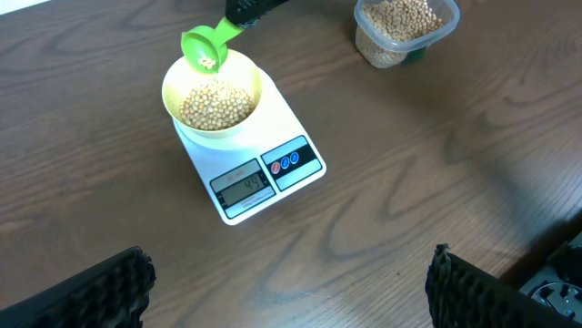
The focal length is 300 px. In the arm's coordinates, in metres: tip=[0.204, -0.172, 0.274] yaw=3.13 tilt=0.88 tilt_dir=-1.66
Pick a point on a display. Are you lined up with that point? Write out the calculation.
Display: at (247, 186)
Going straight down, the gripper lands at: (269, 288)
Error right in the image ≈ -0.032 m
Error up in the image ≈ 0.118 m
Image right, in the arm's axes = (cos(yaw), sin(yaw)) = (cos(3.13), sin(3.13)) = (-1.000, 0.012)
Image up, in the arm's axes = (-sin(yaw), cos(yaw)) = (-0.012, -1.000)
Move = error right × image right + error up × image up = -0.032 × (-1.000, 0.012) + 0.118 × (-0.012, -1.000) = (0.031, -0.118) m
New position = tip + move = (0.204, -0.172) + (0.031, -0.118) = (0.235, -0.290) m
Length of the move = √(0.031² + (-0.118)²) = 0.122 m
Lined up (within 0.02 m)? 0.122 ≥ 0.02, so no
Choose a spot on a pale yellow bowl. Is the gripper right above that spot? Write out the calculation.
Pale yellow bowl: at (239, 73)
Going straight down, the gripper lands at: (269, 288)
Error right in the image ≈ -0.052 m
Error up in the image ≈ 0.256 m
Image right, in the arm's axes = (cos(yaw), sin(yaw)) = (cos(3.13), sin(3.13)) = (-1.000, 0.012)
Image up, in the arm's axes = (-sin(yaw), cos(yaw)) = (-0.012, -1.000)
Move = error right × image right + error up × image up = -0.052 × (-1.000, 0.012) + 0.256 × (-0.012, -1.000) = (0.049, -0.257) m
New position = tip + move = (0.204, -0.172) + (0.049, -0.257) = (0.253, -0.429) m
Length of the move = √(0.049² + (-0.257)²) = 0.262 m
Lined up (within 0.02 m)? 0.262 ≥ 0.02, so no
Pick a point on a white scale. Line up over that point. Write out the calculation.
White scale: at (255, 167)
Going straight down, the gripper lands at: (269, 288)
Error right in the image ≈ -0.024 m
Error up in the image ≈ 0.143 m
Image right, in the arm's axes = (cos(yaw), sin(yaw)) = (cos(3.13), sin(3.13)) = (-1.000, 0.012)
Image up, in the arm's axes = (-sin(yaw), cos(yaw)) = (-0.012, -1.000)
Move = error right × image right + error up × image up = -0.024 × (-1.000, 0.012) + 0.143 × (-0.012, -1.000) = (0.022, -0.143) m
New position = tip + move = (0.204, -0.172) + (0.022, -0.143) = (0.226, -0.315) m
Length of the move = √(0.022² + (-0.143)²) = 0.145 m
Lined up before moving (within 0.02 m)? 0.145 ≥ 0.02, so no
